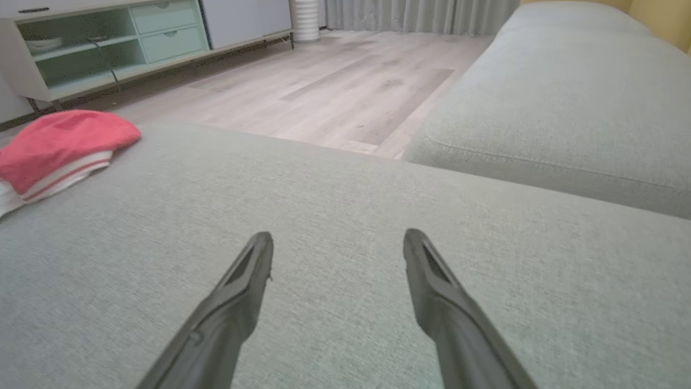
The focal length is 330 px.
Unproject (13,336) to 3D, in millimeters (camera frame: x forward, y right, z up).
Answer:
(180, -205, -87)

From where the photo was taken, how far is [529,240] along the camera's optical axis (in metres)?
0.23

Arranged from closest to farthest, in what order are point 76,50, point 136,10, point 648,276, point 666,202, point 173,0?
point 648,276, point 666,202, point 76,50, point 136,10, point 173,0

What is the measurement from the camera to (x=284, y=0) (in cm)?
269.5

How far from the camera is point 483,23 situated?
315.3 cm

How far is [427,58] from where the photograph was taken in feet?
7.95

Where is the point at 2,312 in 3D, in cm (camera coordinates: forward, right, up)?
(19.6, -23.0, -7.8)

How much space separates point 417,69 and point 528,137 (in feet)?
6.17

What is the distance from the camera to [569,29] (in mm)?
1105

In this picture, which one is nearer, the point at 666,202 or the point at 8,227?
the point at 8,227

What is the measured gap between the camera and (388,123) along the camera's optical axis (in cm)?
142.6

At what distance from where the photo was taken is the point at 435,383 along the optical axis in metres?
0.15

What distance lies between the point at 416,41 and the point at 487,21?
728 mm

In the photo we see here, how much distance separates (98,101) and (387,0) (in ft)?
9.33

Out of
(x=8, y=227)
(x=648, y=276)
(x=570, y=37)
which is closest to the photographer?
(x=648, y=276)

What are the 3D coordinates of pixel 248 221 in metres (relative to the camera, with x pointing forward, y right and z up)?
(0.258, -0.078, -0.022)

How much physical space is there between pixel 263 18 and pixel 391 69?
1.11m

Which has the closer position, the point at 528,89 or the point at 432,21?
the point at 528,89

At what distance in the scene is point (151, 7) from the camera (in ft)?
5.87

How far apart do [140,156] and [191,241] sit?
0.21m

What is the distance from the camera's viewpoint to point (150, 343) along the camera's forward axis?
0.562 ft

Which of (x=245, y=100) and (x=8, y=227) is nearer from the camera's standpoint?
(x=8, y=227)

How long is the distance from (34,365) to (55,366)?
1.5cm
